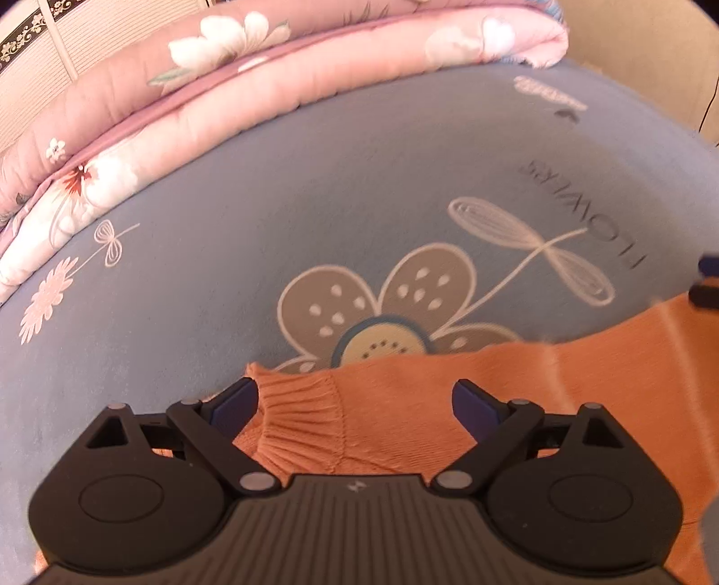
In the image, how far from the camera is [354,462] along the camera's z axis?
159 mm

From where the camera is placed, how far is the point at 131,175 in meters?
0.36

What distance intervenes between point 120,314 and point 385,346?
0.821ft

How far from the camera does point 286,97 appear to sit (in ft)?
1.28

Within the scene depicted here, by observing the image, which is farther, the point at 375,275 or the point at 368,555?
the point at 375,275

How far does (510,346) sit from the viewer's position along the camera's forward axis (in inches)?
6.86

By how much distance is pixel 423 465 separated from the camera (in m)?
0.15

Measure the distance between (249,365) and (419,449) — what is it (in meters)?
0.11

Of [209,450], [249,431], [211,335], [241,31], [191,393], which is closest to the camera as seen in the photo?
[209,450]

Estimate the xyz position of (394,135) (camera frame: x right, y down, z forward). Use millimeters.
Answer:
(41, -182, 330)

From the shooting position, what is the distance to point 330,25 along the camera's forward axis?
0.35 m

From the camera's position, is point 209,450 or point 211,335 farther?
point 211,335

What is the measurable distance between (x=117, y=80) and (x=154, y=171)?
0.15m

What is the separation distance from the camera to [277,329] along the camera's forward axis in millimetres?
223

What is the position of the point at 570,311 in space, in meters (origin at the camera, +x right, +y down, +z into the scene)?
(0.138, 0.005, 0.185)

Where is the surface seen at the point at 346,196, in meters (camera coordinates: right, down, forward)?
(-0.009, -0.094, 0.285)

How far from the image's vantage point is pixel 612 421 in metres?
0.07

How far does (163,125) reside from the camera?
0.35 m

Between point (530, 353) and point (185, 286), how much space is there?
0.874 ft

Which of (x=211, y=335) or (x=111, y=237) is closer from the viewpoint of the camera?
(x=211, y=335)

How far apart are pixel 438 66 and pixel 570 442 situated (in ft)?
1.81

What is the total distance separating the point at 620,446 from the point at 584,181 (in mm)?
280

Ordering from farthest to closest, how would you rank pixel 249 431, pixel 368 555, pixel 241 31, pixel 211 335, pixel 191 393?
1. pixel 241 31
2. pixel 211 335
3. pixel 191 393
4. pixel 249 431
5. pixel 368 555
